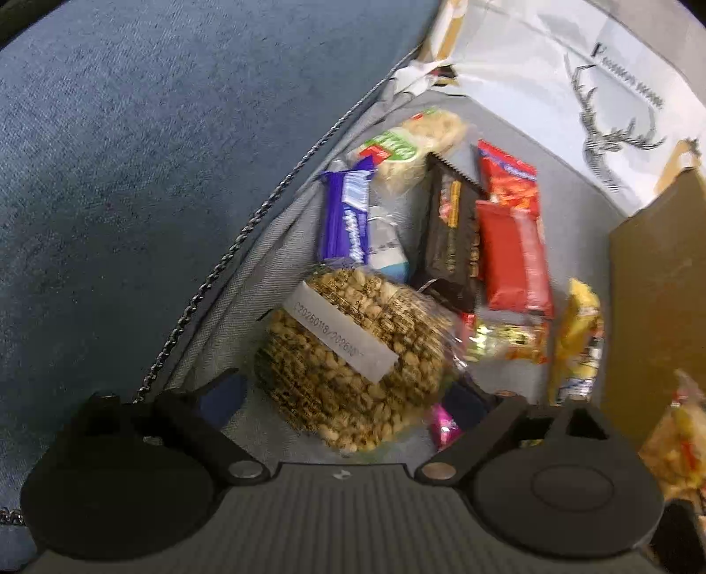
The estimated depth of the blurred peanut pack seen at (353, 353) from the camera is 5.2 inches.
Going straight from the blurred peanut pack seen at (353, 353) to the spot at (449, 501) covers 3.3 inches.
Along the camera's viewing axis, the spot at (415, 262) is 8.2 inches out.
The spot at (449, 501) lies at roughly 2.0 inches from the camera.
Relative to the camera, the spot at (435, 283) sits at a depth of 7.3 inches.
